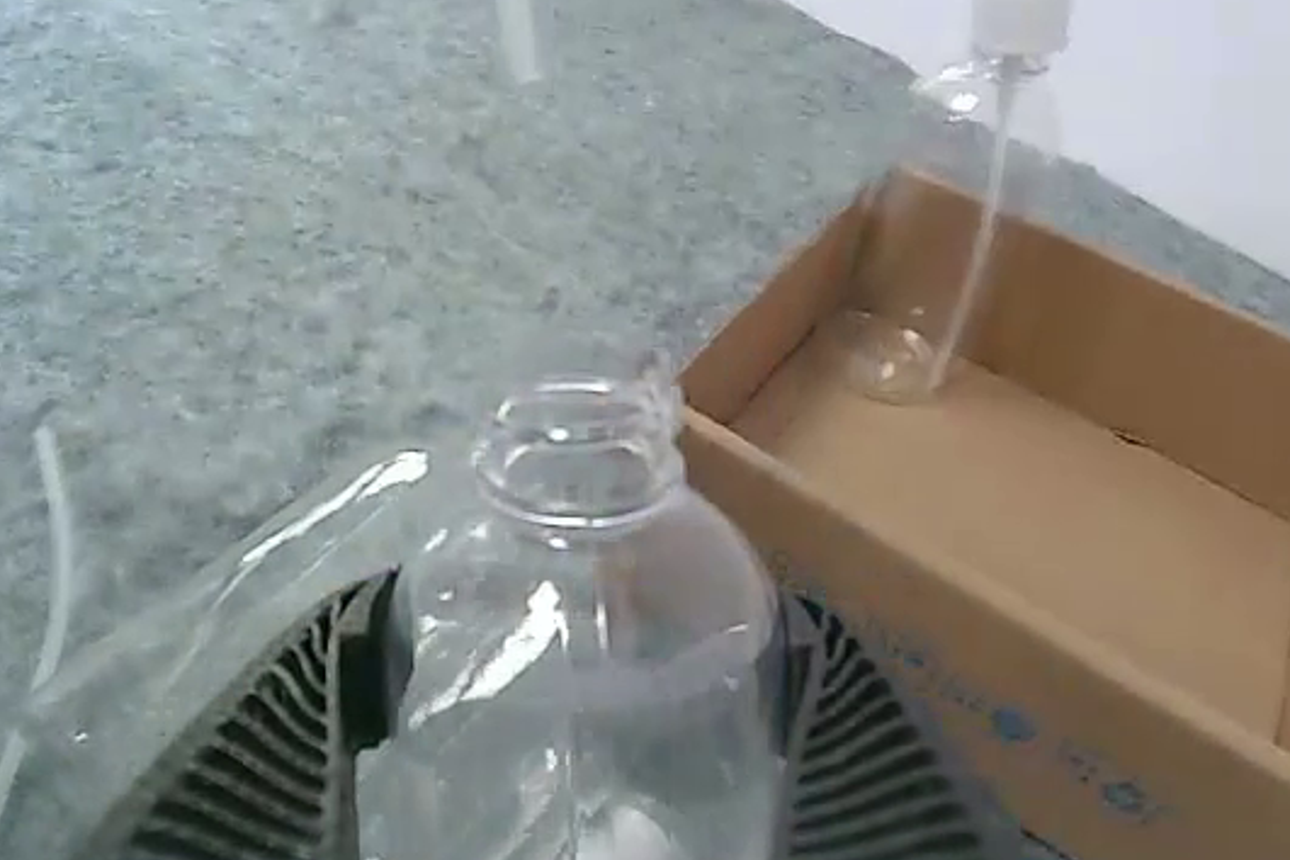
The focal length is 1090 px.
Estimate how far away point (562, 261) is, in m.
0.357
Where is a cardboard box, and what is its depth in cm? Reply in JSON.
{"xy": [1104, 550], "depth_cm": 29.8}
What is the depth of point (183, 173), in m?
0.362
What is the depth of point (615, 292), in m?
0.349
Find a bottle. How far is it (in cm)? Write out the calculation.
Position in the image: (584, 647)
Endpoints: (394, 662), (783, 662)
Size in the image = 783 − 394 = 389 px
True size ≈ 4.2 cm
Distance from the camera = focal length × true size / size in the image = 1090 × 4.2 / 389 = 11.8 cm
